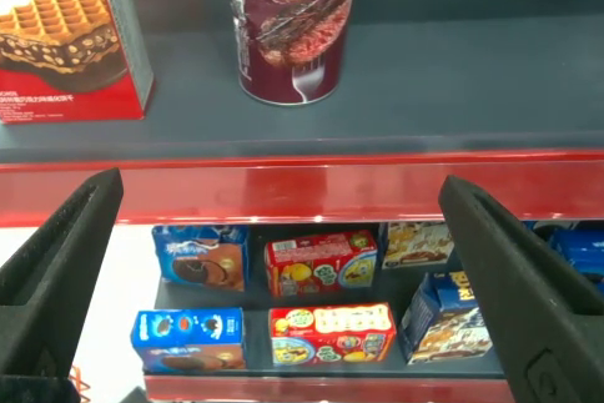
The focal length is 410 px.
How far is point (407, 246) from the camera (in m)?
0.578
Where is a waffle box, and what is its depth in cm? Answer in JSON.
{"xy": [44, 38], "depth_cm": 21.6}
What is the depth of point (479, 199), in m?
0.112
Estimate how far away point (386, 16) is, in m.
0.311
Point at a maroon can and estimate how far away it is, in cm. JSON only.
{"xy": [291, 11], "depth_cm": 21.0}
